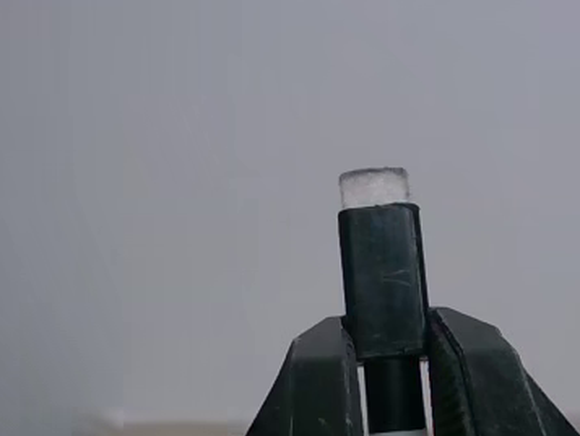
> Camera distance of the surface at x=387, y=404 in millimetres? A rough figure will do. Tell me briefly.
The depth of the surface at x=387, y=404 is 91 mm.
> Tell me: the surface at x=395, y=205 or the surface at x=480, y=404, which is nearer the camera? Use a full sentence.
Of the surface at x=395, y=205 and the surface at x=480, y=404, the one in front from the camera's view is the surface at x=480, y=404.
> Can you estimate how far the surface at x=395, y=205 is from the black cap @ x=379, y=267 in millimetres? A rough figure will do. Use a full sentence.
The distance separating the black cap @ x=379, y=267 and the surface at x=395, y=205 is roughly 10 mm.
